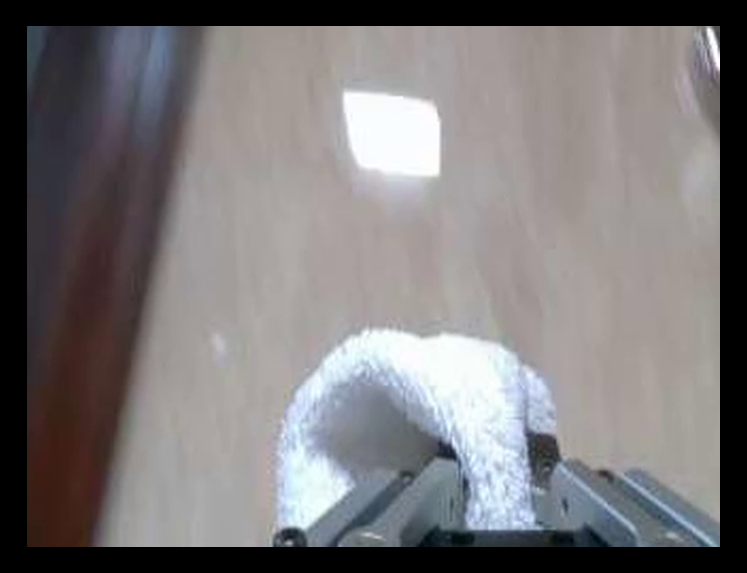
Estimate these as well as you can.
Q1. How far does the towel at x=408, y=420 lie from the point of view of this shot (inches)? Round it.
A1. 8 inches

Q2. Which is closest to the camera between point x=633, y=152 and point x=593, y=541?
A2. point x=593, y=541

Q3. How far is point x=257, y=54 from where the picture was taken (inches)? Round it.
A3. 20 inches

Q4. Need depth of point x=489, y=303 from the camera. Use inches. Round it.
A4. 18 inches

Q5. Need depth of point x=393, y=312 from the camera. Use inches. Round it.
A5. 18 inches

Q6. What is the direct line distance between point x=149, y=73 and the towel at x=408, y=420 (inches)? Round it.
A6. 15 inches

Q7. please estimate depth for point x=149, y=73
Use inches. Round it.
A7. 20 inches

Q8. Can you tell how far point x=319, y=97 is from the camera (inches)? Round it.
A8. 19 inches

